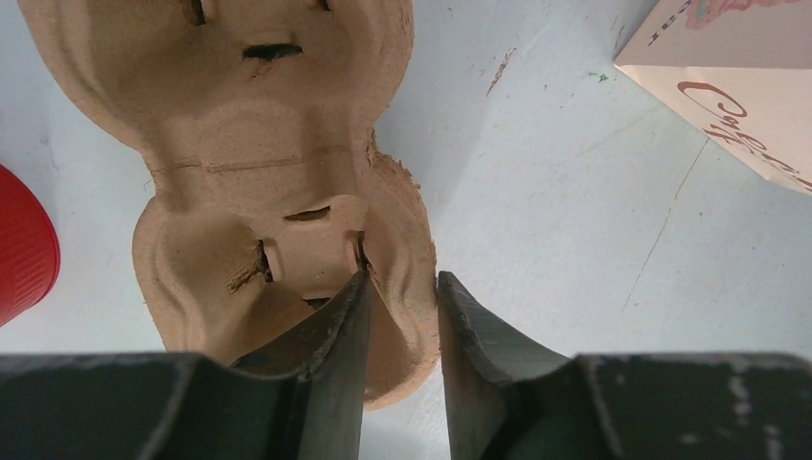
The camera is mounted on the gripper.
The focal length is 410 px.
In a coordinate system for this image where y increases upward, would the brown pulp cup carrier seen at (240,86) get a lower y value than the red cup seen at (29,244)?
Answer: no
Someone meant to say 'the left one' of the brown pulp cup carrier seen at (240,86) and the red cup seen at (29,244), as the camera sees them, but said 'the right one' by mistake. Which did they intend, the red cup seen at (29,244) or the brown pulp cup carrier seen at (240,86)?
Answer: the red cup
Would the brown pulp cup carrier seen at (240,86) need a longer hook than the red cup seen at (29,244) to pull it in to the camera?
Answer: no
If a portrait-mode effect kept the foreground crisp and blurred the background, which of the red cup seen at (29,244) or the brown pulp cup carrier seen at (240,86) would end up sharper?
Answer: the brown pulp cup carrier
